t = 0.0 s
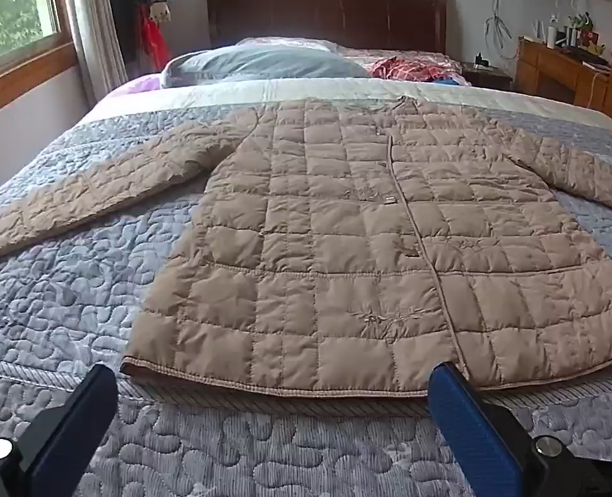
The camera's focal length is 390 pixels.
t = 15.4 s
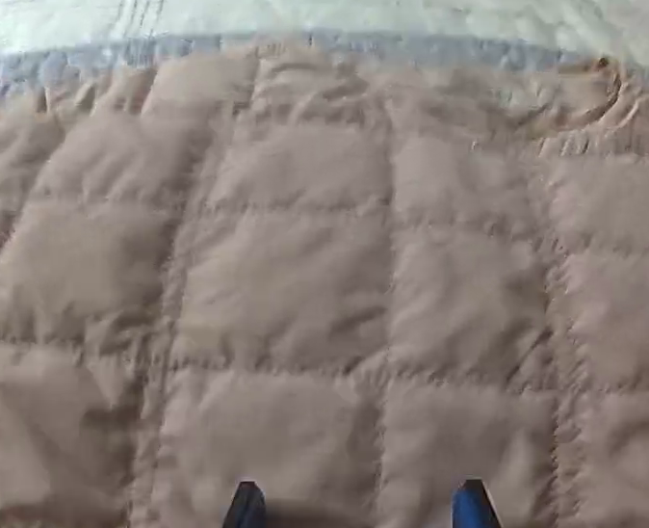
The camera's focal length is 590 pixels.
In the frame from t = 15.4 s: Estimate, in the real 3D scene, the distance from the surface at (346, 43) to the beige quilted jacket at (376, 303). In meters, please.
0.215 m
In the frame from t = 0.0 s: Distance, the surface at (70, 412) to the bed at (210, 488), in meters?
0.175 m
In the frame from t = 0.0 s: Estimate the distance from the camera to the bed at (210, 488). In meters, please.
0.208 m
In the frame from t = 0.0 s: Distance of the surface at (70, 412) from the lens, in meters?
0.075 m
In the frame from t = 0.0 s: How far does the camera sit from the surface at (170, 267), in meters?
0.330 m
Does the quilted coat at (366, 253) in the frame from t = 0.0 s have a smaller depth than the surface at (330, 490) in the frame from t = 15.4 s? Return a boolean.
false
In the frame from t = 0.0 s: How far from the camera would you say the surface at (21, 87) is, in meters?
1.255 m
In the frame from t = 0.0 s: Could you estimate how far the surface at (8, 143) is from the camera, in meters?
1.207 m
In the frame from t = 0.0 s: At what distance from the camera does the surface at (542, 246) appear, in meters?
0.362 m
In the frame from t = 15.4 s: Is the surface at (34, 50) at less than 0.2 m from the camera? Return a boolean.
false
